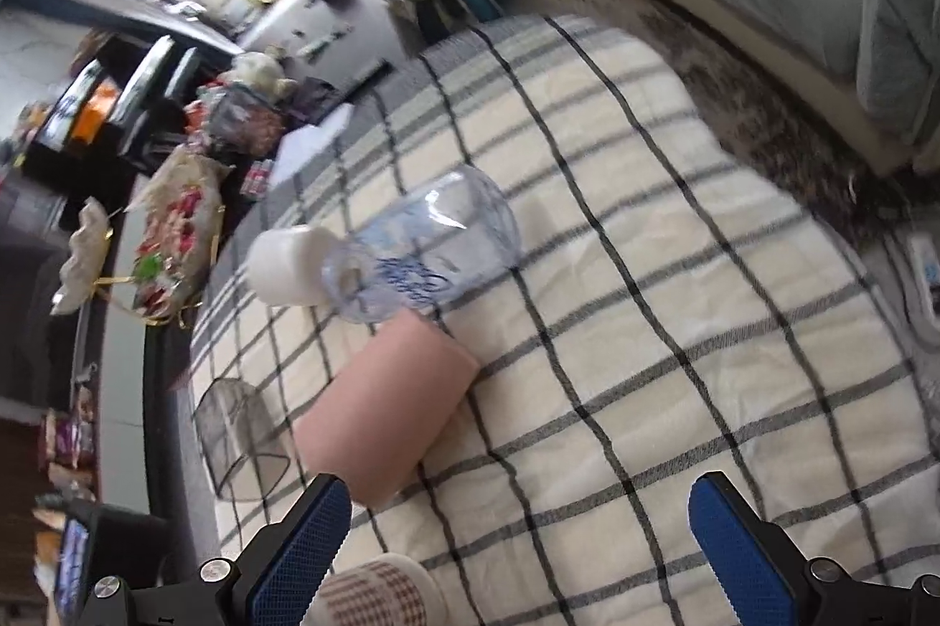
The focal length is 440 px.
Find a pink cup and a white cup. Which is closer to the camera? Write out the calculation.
Pink cup: pixel (387, 404), depth ~ 22.9 cm
White cup: pixel (283, 262), depth ~ 29.7 cm
Depths: 22.9 < 29.7
Answer: pink cup
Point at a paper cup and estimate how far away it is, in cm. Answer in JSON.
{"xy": [375, 611], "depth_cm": 20.6}
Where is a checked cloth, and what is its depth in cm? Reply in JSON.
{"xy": [678, 326], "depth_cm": 23.0}
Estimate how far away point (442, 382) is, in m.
0.24
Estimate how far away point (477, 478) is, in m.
0.26
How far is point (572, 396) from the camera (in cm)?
24.7
